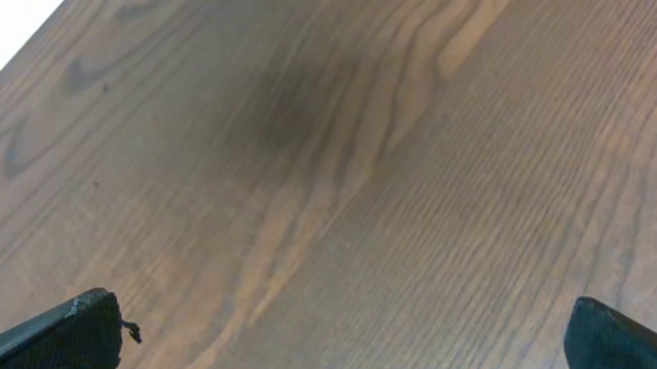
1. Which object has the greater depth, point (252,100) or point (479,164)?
point (252,100)
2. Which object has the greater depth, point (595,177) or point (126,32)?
point (126,32)
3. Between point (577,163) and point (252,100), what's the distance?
241 millimeters
